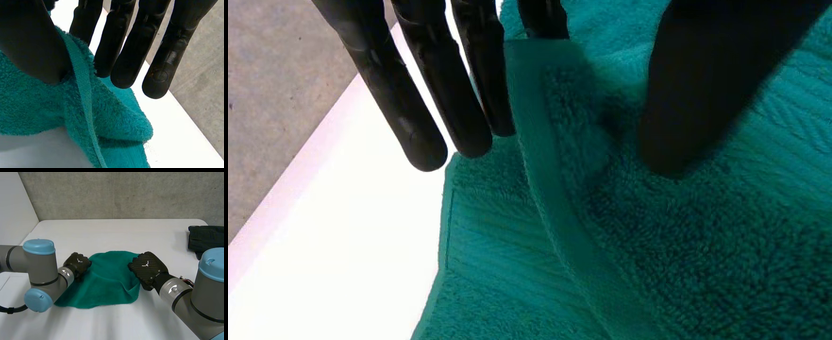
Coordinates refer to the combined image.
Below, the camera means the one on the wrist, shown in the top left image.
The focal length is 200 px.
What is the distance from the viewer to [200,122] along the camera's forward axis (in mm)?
672

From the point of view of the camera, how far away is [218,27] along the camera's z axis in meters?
0.665

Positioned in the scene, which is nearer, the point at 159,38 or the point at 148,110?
the point at 148,110

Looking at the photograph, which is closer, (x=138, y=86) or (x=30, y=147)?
(x=30, y=147)

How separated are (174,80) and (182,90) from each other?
46mm

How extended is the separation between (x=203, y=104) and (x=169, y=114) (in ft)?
0.589

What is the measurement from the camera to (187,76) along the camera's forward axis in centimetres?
70.9

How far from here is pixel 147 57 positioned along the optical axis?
797 millimetres

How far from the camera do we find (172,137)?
46.8 centimetres

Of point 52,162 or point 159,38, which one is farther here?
point 159,38

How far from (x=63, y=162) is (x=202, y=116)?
1.871 ft

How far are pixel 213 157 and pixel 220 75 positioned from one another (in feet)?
0.820

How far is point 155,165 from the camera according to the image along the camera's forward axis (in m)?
0.341

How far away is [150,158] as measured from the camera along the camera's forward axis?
1.135ft

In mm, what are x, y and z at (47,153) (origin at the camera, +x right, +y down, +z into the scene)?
(-72, 77, 213)

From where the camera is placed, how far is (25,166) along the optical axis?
0.185 meters

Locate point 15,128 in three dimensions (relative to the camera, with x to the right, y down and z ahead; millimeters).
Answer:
(-98, 45, 191)

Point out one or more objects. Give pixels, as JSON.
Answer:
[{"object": "towel", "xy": [0, 100]}]
